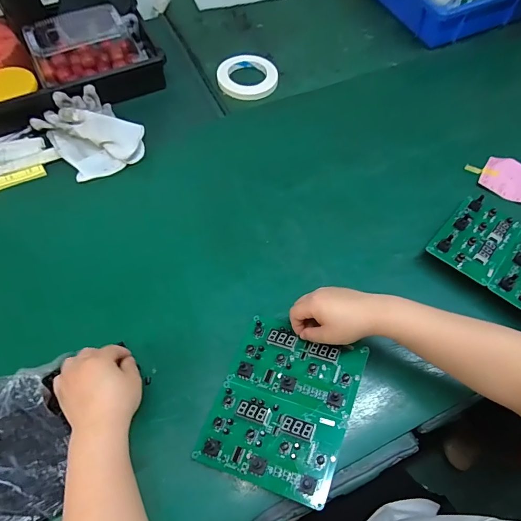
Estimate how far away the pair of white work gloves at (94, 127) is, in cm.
63.5
